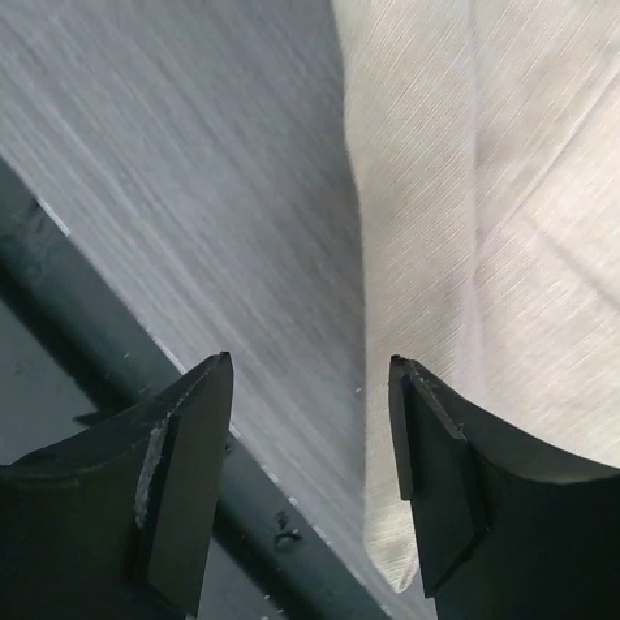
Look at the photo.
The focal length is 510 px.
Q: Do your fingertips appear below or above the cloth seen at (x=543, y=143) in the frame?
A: below
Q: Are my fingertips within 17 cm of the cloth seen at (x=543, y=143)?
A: yes
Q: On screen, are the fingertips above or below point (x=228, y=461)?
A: above
